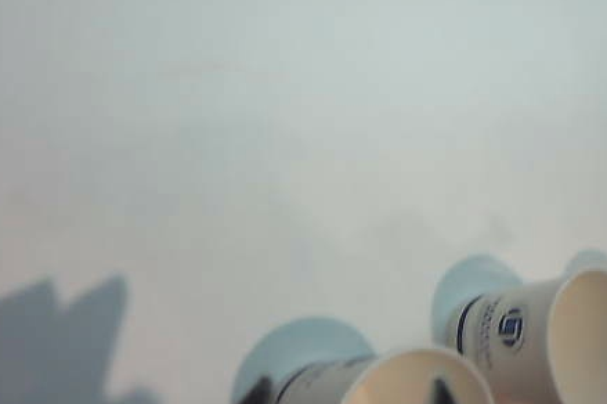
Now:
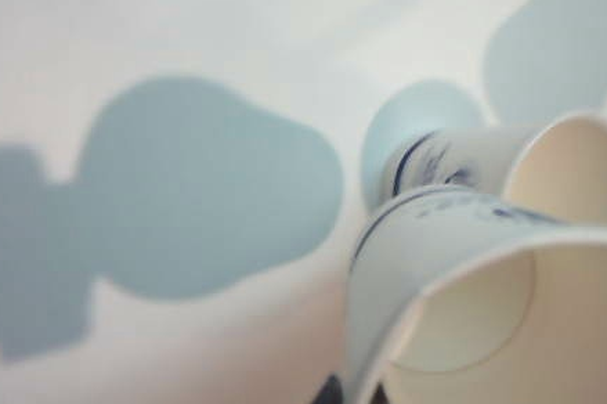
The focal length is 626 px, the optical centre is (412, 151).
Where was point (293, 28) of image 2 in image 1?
[388, 209]
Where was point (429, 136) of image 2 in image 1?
[482, 297]
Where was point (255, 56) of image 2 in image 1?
[361, 226]
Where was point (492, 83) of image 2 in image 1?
[529, 264]
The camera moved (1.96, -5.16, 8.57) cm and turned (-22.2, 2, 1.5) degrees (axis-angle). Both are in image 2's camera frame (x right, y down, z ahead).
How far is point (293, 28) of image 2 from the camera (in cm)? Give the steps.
Match in image 1: (388, 209)
Lens distortion: small
Without the rotation = (388, 209) rotated by (22.2, -2, -1.5) degrees = (363, -38)
Parallax in x = 363 − 293 = 70 px
Pixels from centre = 363 − 412 = -49 px
Depth = (focal length × move right − pixels from centre × move ahead) ÷ parallax = (626 × 1.96 − (-49) × 8.57) ÷ 70 = (1226.96 − (-419.93)) ÷ 70 = 1646.89 ÷ 70 = 23.5 cm
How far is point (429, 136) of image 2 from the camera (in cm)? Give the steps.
Match in image 1: (482, 297)
Lens distortion: small
Without the rotation = (482, 297) rotated by (22.2, -2, -1.5) degrees = (459, 49)
Parallax in y = 49 − 136 = -87 px
Pixels from centre = 49 − 151 = -102 px
Depth = (focal length × move down − pixels from centre × move ahead) ÷ parallax = (626 × (-5.16) − (-102) × 8.57) ÷ (-87) = (-3230.16 − (-874.14)) ÷ (-87) = -2356.02 ÷ (-87) = 27.1 cm
